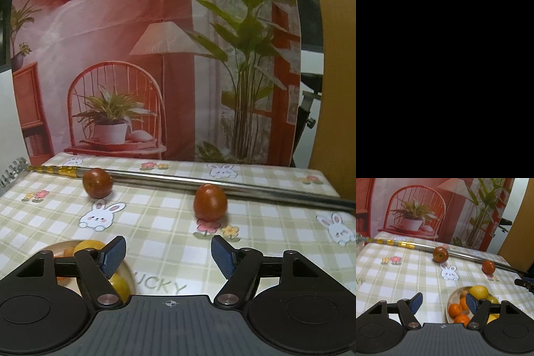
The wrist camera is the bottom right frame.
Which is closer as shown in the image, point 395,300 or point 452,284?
point 395,300

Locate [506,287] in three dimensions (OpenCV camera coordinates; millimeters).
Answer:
(308, 103, 436)

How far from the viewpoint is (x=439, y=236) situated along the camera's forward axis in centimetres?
88.0

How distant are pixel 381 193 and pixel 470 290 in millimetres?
890

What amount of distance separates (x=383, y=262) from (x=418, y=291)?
0.593 ft

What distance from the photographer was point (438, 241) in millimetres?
903

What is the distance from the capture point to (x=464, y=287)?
319mm

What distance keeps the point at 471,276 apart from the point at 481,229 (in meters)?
0.677

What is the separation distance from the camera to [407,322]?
0.193 ft

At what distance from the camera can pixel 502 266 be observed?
58.6 cm

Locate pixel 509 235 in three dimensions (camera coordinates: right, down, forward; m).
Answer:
(0.612, -0.302, 0.781)

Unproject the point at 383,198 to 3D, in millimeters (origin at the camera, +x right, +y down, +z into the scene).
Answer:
(-475, -536, 546)

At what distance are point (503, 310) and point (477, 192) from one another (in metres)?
0.931

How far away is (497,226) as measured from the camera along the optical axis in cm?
90.9

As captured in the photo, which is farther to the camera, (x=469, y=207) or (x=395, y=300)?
(x=469, y=207)

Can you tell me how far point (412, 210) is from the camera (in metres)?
0.666

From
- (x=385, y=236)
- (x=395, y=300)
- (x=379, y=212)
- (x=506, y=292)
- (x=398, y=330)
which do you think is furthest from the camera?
(x=379, y=212)

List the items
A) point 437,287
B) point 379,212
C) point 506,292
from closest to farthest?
1. point 437,287
2. point 506,292
3. point 379,212

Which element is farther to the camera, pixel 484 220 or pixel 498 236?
pixel 498 236

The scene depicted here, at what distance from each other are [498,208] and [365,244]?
1134 mm

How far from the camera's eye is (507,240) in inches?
32.04

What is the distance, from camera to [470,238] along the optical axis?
37.42 inches

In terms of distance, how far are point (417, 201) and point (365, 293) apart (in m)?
0.729
